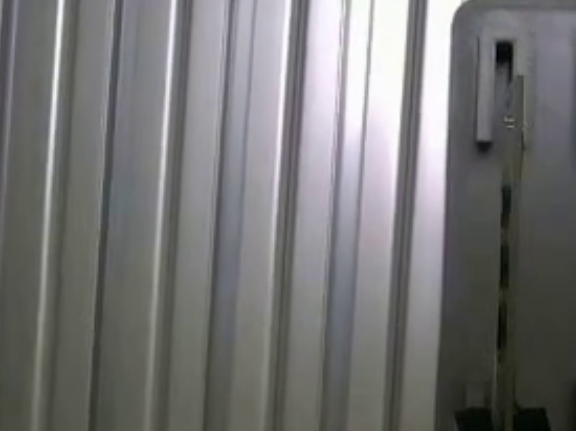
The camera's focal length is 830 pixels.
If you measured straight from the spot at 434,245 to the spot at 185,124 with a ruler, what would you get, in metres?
Roughly 0.094 m in a straight line.
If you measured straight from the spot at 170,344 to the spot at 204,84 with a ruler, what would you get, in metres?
Roughly 0.089 m in a straight line.
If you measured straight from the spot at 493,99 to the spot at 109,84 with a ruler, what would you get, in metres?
Roughly 0.132 m in a straight line.
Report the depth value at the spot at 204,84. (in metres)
0.289 m or so.
